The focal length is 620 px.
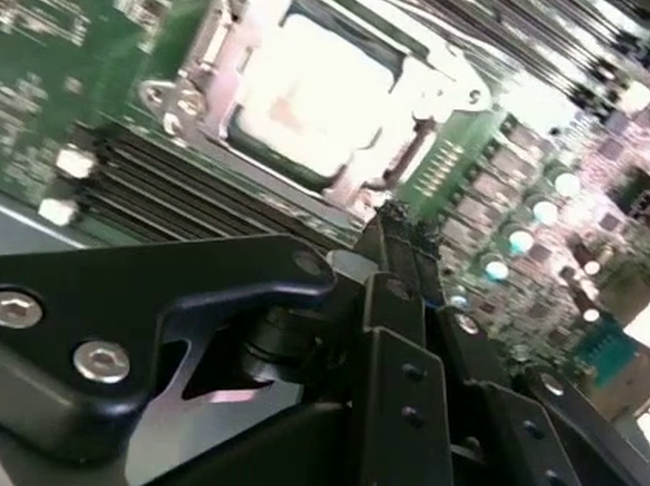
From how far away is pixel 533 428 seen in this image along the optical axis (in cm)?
9.1

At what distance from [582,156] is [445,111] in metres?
0.054

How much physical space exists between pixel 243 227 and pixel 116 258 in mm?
145

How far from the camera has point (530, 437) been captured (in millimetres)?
87

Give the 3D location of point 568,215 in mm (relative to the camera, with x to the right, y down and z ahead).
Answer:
(92, -10, 229)

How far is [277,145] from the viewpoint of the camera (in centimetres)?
21.4

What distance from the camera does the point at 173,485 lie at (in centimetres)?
6.4

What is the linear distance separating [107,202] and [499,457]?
18.6cm

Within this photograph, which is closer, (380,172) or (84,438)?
(84,438)

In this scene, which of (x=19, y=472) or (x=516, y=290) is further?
(x=516, y=290)

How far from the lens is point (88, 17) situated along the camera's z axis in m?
0.206

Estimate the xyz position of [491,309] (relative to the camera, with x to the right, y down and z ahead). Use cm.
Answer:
(6.8, 2.7, 24.7)

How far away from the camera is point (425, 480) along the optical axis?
0.228 ft

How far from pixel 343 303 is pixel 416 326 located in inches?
0.59

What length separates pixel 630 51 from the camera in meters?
0.194

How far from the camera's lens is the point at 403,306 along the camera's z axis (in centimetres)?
11.3

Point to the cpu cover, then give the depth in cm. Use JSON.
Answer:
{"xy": [206, 65], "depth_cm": 20.5}

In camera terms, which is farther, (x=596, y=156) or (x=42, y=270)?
(x=596, y=156)
